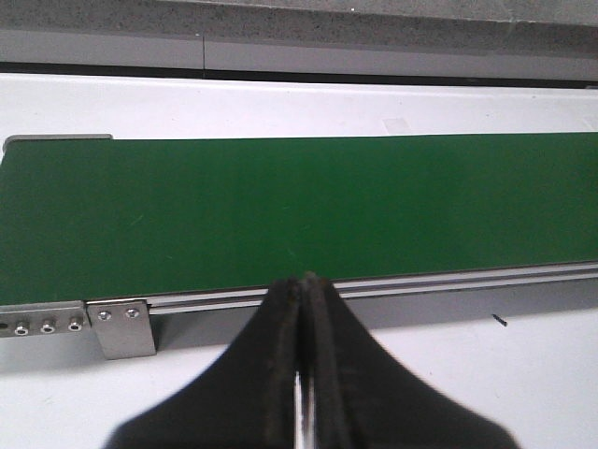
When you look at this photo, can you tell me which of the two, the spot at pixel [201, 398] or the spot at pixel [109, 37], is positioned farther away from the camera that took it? I'd go with the spot at pixel [109, 37].
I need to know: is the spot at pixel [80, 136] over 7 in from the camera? Yes.
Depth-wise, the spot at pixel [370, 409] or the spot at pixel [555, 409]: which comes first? The spot at pixel [370, 409] is nearer.
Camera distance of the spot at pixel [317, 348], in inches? Maybe 3.3 in.
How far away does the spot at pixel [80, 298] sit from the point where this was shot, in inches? It's roughly 10.8 in from the lens.
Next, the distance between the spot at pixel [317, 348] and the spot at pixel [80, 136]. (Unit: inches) Straight line: 13.7 in.
